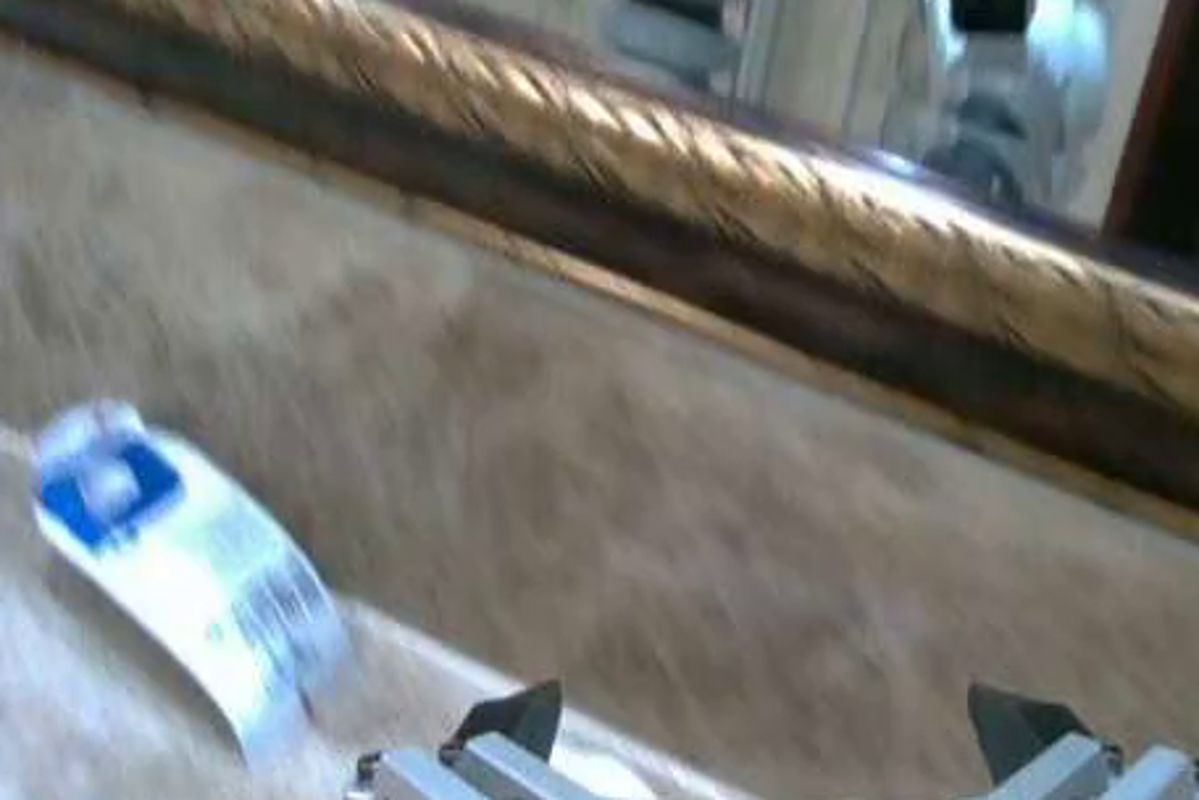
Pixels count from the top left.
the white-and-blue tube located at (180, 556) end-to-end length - 132 millimetres
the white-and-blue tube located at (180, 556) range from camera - 299 millimetres
